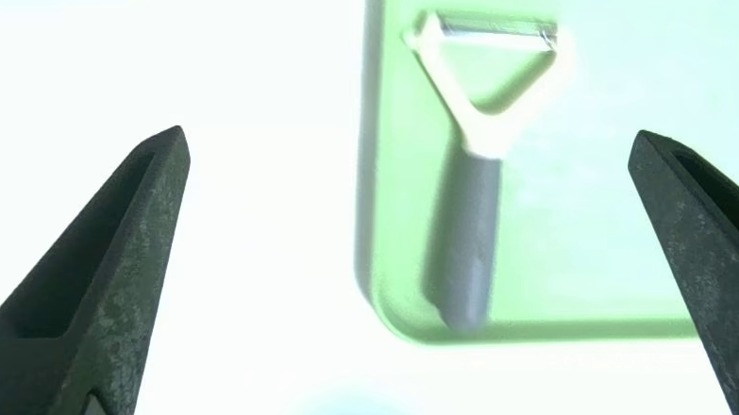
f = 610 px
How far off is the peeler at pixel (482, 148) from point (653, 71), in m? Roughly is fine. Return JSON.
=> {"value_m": 0.09}
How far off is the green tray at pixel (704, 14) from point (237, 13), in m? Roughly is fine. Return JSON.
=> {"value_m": 0.21}
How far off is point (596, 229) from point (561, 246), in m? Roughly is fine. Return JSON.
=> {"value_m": 0.02}
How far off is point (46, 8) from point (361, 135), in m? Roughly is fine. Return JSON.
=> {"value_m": 0.14}
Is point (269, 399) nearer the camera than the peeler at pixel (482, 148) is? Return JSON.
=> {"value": false}
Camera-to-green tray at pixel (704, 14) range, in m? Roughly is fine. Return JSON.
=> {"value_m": 0.27}
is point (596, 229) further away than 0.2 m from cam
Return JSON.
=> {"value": true}
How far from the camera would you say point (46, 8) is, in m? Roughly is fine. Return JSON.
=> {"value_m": 0.24}
